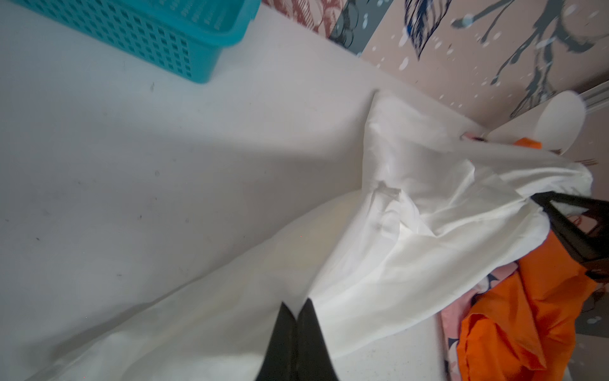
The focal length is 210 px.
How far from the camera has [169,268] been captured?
0.22m

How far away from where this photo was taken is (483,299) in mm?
360

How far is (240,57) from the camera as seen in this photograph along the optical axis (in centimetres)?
34.2

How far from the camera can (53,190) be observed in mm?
200

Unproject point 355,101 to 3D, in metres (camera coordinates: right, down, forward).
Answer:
(0.110, -0.163, 0.434)

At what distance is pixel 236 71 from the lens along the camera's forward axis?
33.1 centimetres

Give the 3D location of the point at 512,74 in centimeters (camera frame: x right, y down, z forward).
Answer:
(54.0, -26.8, 54.5)

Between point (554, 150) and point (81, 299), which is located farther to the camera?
point (554, 150)

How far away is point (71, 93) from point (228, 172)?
180 mm

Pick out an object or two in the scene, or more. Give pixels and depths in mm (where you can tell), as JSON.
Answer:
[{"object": "white cloth", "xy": [411, 230]}, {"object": "teal basket", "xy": [147, 30], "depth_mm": 219}]

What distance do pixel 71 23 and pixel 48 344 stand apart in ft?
0.99

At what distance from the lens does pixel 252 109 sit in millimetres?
321

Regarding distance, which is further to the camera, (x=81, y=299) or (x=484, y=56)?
(x=484, y=56)

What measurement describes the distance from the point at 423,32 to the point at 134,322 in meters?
0.66

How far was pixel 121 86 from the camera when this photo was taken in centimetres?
25.4

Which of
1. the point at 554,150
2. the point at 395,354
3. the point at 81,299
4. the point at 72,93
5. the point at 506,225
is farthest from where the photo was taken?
the point at 554,150

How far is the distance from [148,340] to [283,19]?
502 mm

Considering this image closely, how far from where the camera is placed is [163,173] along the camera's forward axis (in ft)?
0.80
